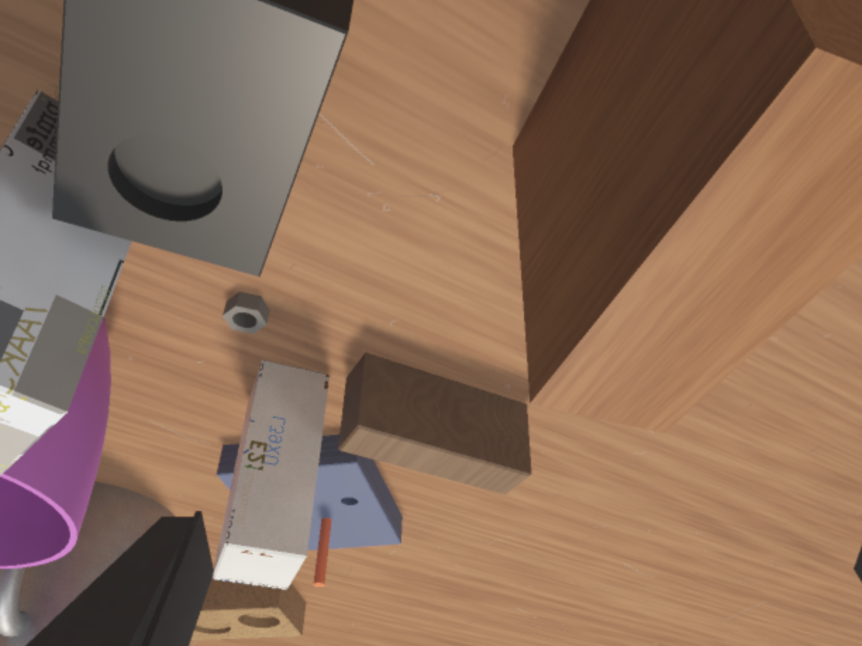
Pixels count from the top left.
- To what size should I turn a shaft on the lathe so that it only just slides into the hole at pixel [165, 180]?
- 2.4 cm
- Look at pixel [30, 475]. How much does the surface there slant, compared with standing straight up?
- 0°
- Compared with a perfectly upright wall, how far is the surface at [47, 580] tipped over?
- 1°
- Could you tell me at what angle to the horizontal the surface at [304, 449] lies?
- 90°
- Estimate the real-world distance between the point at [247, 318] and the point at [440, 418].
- 7.8 cm
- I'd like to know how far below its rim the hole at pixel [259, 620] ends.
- 0.6 cm
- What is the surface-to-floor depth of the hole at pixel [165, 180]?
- 0.6 cm
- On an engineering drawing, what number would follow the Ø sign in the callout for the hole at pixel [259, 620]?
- 2.4 cm
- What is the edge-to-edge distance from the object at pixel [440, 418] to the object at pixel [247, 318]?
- 3.9 cm
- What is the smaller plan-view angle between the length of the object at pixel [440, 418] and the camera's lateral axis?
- 27°
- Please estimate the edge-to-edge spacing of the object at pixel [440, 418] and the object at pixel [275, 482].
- 0.6 cm
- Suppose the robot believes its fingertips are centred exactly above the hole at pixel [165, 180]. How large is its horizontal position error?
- 7.8 cm
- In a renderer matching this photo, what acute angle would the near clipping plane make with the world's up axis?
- 40°
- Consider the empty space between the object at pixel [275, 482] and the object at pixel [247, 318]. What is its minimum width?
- 2.3 cm
